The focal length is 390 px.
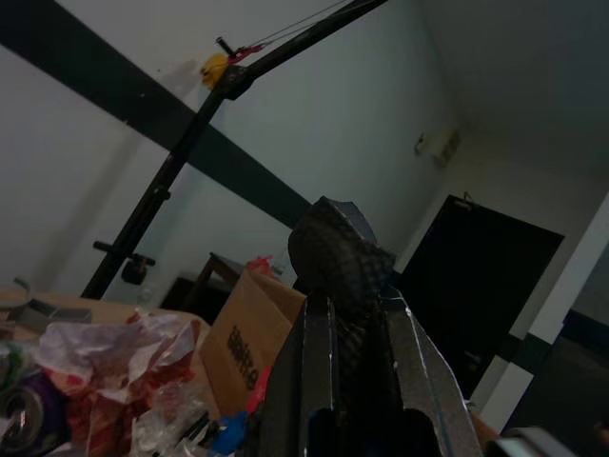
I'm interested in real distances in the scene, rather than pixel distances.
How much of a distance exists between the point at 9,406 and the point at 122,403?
0.077 metres

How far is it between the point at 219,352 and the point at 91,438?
0.249 metres

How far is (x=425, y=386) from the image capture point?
0.066 m

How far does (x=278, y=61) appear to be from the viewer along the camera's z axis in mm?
1276

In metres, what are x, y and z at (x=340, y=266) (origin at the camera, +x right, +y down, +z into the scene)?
(0.007, 0.008, 0.085)

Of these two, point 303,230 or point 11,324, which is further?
point 11,324

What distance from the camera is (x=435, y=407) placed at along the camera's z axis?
6.3 centimetres

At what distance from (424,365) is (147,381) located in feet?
1.104

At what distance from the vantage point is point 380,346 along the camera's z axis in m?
0.079

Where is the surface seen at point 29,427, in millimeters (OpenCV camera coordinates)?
(-204, 145, 277)

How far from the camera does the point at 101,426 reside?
0.294 meters

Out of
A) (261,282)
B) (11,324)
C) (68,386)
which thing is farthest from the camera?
(261,282)

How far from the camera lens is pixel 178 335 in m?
0.367

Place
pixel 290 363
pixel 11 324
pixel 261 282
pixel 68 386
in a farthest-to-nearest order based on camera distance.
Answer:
pixel 261 282 → pixel 11 324 → pixel 68 386 → pixel 290 363

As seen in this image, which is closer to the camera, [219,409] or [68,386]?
[68,386]

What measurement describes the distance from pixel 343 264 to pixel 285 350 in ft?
0.074

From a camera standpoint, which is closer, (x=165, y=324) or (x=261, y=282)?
(x=165, y=324)

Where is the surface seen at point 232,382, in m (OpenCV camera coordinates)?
(-0.095, 0.191, 0.475)

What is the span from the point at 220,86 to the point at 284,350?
4.351ft

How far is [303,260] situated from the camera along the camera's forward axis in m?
0.094

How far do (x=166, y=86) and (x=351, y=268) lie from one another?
1.470 meters

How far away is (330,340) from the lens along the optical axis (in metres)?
0.075

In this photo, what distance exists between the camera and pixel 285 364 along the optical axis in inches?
2.85
